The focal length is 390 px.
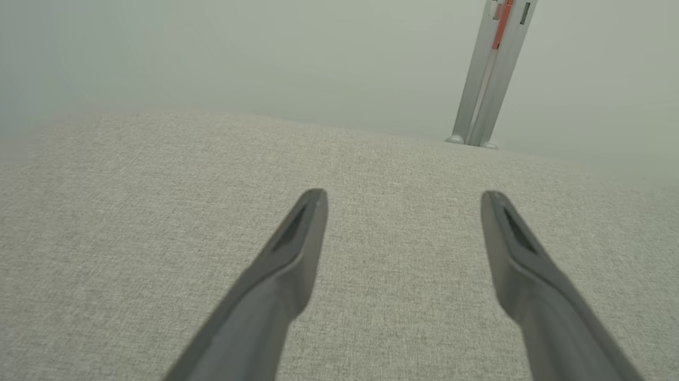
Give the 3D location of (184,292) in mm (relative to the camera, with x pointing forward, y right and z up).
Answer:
(231, -87, -58)

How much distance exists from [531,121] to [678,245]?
17.61 inches

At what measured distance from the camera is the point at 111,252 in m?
0.25

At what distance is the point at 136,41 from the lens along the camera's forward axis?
71.3 centimetres

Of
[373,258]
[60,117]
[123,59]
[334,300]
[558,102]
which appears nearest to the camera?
[334,300]

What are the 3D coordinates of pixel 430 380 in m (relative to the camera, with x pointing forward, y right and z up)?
(0.193, 0.047, -0.098)

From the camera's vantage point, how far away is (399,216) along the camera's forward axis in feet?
0.97

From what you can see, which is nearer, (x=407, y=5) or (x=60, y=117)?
(x=60, y=117)

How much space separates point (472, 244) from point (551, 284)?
21.3cm

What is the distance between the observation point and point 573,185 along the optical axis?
36.5 centimetres

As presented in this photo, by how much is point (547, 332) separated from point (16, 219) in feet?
1.09

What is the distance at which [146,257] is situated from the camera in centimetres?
25.2

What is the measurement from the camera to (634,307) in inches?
9.15

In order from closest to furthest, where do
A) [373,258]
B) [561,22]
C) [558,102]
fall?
[373,258] → [561,22] → [558,102]

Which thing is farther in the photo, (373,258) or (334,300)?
(373,258)

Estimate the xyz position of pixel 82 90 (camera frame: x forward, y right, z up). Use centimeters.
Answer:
(77.9, -48.5, 19.1)

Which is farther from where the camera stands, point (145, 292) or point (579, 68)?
point (579, 68)

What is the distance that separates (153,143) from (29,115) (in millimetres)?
649

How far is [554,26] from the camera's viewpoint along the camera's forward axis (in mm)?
594

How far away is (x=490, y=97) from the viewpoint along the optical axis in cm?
68.1

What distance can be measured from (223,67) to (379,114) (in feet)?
0.97

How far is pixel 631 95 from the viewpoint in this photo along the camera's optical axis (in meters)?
0.63
